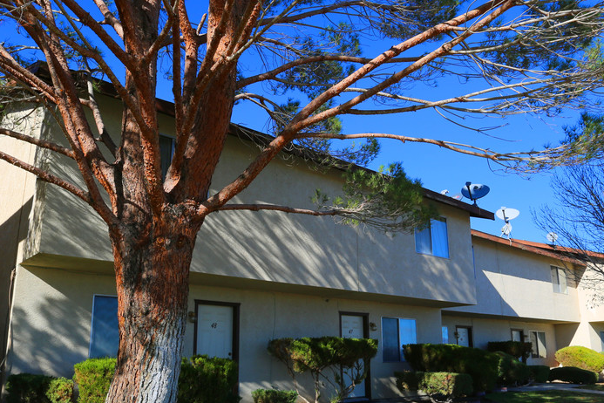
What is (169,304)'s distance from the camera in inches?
226

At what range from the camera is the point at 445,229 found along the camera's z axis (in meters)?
16.8

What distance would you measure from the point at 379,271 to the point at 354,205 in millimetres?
6568

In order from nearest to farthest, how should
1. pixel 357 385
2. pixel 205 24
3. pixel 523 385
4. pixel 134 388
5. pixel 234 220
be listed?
pixel 134 388 < pixel 205 24 < pixel 234 220 < pixel 357 385 < pixel 523 385

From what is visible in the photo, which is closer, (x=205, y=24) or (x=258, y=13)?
(x=258, y=13)

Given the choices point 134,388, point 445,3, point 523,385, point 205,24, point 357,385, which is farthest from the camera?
point 523,385

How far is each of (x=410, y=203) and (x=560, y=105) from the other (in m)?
2.37

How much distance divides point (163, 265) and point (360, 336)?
33.4 ft

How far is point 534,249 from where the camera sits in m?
23.2

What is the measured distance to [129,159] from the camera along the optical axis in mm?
6433

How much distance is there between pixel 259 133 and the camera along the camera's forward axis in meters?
11.2

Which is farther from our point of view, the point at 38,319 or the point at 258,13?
the point at 38,319

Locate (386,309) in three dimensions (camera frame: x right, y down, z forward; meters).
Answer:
(2.54, 3.24, 15.79)

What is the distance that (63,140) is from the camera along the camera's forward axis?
9760 millimetres

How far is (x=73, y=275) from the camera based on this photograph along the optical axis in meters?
10.3

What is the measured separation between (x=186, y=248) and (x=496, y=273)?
59.7 feet

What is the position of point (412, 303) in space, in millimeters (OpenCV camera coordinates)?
(3439, 3189, 16298)

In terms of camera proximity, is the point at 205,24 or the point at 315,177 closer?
the point at 205,24

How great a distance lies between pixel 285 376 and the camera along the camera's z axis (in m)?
12.9

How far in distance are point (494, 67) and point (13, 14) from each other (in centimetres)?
586

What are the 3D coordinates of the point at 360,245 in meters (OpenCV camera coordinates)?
(1.55, 1.18, 14.02)

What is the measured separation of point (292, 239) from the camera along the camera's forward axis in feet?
40.7

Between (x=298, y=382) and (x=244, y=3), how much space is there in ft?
30.1
